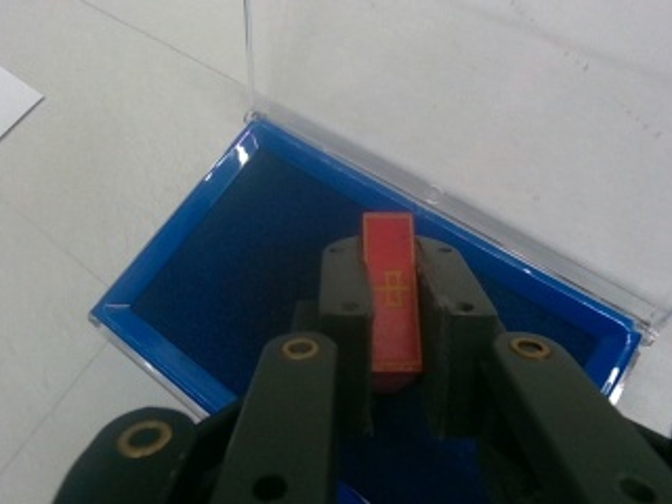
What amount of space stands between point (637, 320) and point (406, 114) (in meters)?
0.100

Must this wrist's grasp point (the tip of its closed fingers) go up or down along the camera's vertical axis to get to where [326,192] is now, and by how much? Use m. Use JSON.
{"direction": "up", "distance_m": 0.025}

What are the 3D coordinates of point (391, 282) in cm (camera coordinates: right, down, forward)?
(1.2, 0.6, 9.5)

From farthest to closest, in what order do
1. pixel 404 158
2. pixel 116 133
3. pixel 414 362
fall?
pixel 116 133 > pixel 404 158 > pixel 414 362

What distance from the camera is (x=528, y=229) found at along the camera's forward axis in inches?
5.70

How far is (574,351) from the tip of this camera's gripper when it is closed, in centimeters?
5.5

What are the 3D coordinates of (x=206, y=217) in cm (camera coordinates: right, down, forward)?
(-4.1, -1.1, 14.6)

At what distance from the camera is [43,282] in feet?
0.542

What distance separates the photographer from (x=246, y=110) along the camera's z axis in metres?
0.179

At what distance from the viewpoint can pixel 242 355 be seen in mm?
128

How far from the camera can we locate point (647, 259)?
136 millimetres

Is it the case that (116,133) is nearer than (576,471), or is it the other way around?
(576,471)

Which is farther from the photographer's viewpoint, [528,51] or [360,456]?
[528,51]

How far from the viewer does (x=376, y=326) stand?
91 millimetres

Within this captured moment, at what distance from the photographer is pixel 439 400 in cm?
7.8

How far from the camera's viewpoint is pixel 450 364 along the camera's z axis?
0.075 meters

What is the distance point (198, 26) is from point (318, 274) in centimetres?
13.6

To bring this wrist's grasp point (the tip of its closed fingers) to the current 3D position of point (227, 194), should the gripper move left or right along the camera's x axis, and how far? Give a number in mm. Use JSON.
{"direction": "left", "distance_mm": 46}

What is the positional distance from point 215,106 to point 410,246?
120mm

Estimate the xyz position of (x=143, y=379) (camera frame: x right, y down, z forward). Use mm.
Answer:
(-61, 41, 147)

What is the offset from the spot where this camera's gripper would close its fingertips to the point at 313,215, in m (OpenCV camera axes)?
(-0.018, -0.018, 0.029)

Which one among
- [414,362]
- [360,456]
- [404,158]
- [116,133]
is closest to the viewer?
[414,362]

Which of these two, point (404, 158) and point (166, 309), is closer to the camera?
point (166, 309)

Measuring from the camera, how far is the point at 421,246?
103 millimetres

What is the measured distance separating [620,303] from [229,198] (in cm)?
12.4

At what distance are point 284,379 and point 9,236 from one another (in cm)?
16.2

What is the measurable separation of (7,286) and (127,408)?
69 mm
